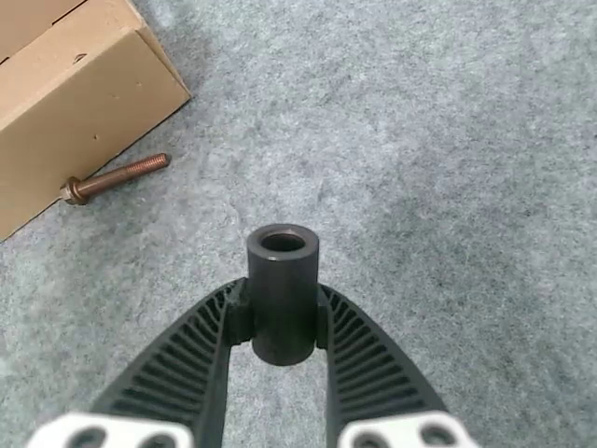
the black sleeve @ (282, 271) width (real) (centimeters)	1.9
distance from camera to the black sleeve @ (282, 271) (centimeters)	11.1
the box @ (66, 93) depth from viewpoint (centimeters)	25.0
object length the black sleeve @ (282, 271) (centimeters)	4.2
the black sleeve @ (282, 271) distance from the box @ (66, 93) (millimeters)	214
